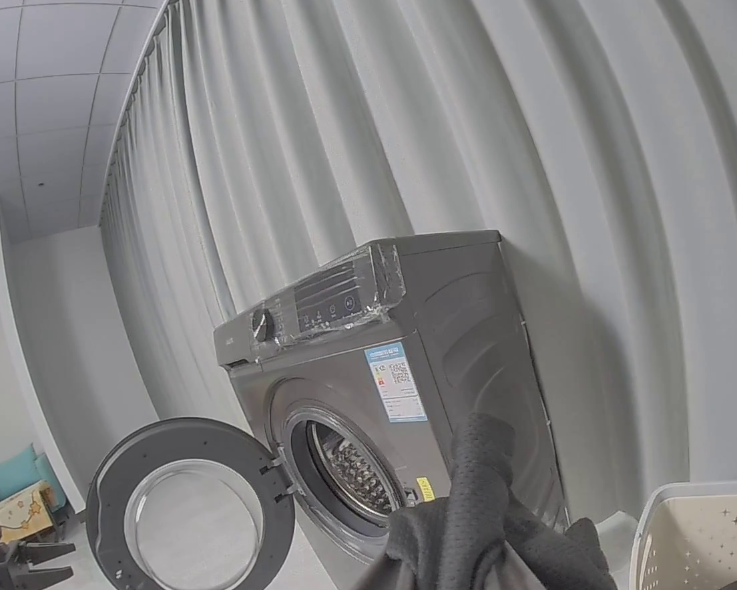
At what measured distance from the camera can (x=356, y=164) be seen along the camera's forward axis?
1.02 m

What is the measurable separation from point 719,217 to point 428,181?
0.65 m

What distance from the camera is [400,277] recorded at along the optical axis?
43.6 centimetres

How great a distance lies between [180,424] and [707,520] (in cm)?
100.5

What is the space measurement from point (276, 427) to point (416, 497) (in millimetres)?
392

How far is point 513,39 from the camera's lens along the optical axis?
0.64 meters

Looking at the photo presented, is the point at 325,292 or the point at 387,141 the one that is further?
the point at 387,141

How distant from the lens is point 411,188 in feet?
3.17

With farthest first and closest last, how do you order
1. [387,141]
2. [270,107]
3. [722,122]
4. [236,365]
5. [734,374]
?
[270,107] > [387,141] > [236,365] > [734,374] > [722,122]

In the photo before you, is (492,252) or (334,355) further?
(492,252)

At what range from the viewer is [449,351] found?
48.4 centimetres

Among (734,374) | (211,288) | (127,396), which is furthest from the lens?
(127,396)

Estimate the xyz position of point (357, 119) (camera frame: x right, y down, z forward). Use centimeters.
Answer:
(-4.7, -53.3, 102.8)

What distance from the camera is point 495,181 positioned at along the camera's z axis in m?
0.71

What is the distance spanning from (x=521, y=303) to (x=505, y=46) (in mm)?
593

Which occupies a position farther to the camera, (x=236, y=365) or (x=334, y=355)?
(x=236, y=365)

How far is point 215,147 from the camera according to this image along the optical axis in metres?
1.51

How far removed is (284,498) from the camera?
2.403 ft

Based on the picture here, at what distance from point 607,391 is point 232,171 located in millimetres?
1538

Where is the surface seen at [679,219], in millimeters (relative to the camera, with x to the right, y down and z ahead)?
(583, -172, 502)

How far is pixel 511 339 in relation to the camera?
64.8 centimetres

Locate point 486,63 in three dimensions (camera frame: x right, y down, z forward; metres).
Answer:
(0.243, -0.542, 0.702)

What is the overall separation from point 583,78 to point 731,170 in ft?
1.08
